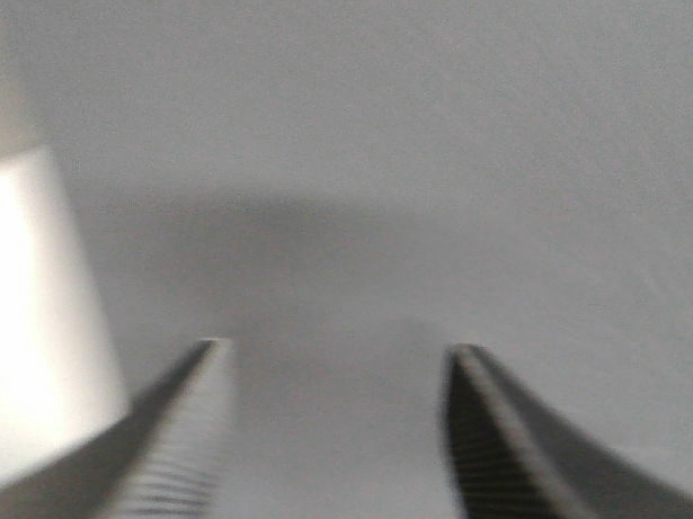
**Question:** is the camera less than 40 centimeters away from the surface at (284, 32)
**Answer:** Yes.

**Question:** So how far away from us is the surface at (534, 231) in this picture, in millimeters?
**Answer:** The depth is 158 millimeters.

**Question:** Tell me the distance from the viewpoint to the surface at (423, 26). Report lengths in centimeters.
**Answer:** That's 14.3 centimeters.

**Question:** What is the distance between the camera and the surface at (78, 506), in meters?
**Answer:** About 0.061 meters from the camera.

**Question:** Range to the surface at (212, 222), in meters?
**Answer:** Looks like 0.172 meters.

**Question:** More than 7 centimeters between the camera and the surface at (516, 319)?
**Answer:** Yes.

